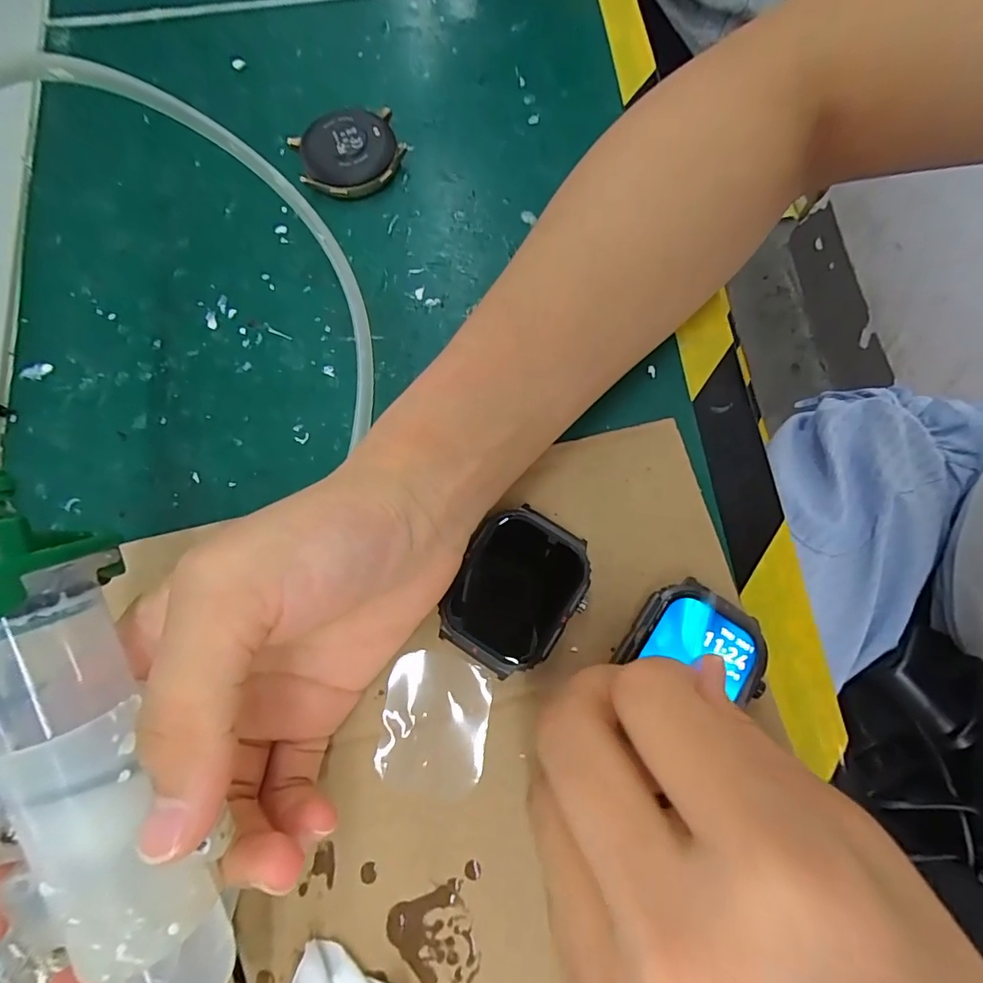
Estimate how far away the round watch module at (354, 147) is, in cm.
23.6
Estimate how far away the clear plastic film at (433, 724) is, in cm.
17.7
